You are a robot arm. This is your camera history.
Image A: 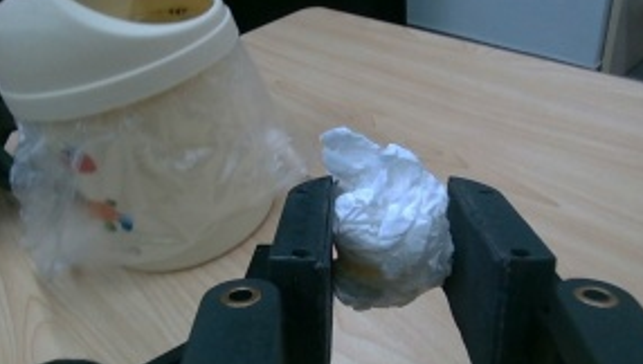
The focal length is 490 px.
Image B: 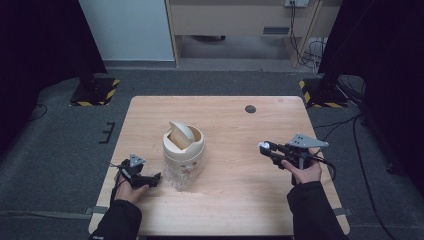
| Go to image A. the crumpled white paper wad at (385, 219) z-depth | 9.5 centimeters. |
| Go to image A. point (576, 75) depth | 43.7 centimeters. |
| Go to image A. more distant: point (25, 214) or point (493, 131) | Point (493, 131). |
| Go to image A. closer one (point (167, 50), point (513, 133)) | Point (167, 50). |
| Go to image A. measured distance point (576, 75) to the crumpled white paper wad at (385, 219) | 42.1 centimeters. |
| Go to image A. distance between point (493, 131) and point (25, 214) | 32.7 centimeters. |
